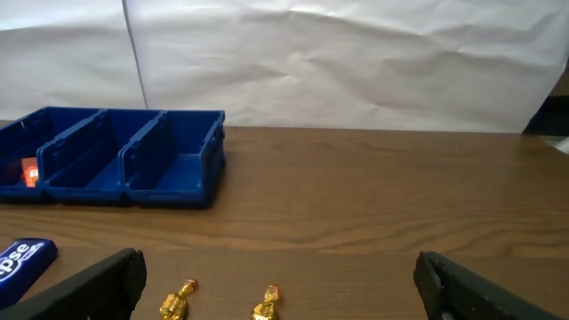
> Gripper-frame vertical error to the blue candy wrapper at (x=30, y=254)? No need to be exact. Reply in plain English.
The up/down offset of the blue candy wrapper at (x=30, y=254) from the tool axis, in the tool frame, is 14 centimetres down.
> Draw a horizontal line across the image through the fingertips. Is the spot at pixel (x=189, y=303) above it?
No.
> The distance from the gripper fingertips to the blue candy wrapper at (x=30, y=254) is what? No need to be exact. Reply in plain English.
The distance from the fingertips to the blue candy wrapper at (x=30, y=254) is 31 centimetres.
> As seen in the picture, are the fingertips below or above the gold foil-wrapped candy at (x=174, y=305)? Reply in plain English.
In the picture, the fingertips are above the gold foil-wrapped candy at (x=174, y=305).
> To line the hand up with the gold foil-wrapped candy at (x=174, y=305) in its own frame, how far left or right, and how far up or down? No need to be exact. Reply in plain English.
The sideways and vertical offset from the gripper's axis to the gold foil-wrapped candy at (x=174, y=305) is 10 centimetres to the left and 16 centimetres down.
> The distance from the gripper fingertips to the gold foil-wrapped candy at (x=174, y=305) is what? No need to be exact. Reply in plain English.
The distance from the fingertips to the gold foil-wrapped candy at (x=174, y=305) is 21 centimetres.
